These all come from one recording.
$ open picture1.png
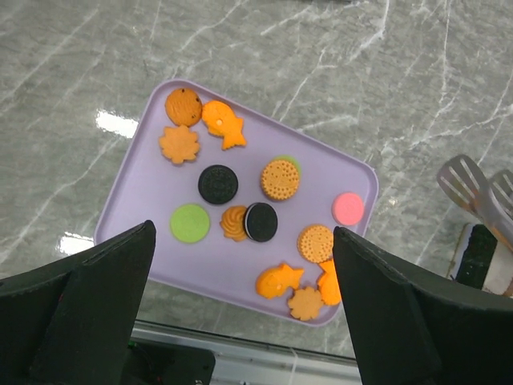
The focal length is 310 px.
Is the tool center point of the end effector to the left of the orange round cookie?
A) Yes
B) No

A

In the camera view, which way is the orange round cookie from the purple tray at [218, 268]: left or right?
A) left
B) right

B

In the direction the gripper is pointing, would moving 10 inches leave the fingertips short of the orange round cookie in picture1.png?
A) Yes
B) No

B

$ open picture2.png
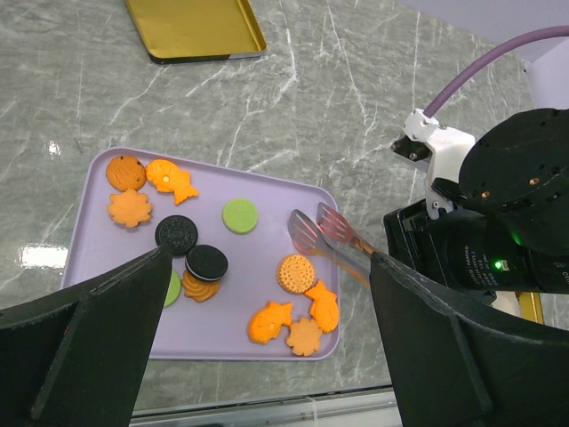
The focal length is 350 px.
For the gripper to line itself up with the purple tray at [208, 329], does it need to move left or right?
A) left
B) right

A

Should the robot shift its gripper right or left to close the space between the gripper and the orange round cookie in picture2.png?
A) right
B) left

A

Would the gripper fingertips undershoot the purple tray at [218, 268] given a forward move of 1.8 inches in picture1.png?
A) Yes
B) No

A

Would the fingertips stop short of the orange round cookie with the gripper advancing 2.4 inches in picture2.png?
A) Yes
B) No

A

